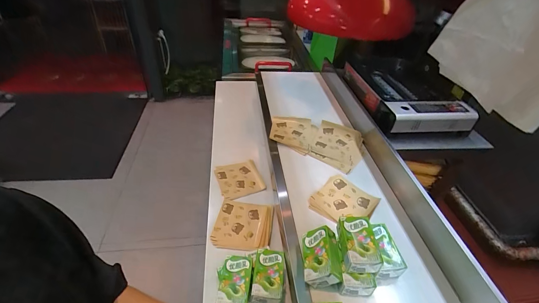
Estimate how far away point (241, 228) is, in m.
0.78
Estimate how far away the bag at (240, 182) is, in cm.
92.3
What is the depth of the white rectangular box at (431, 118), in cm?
91.8
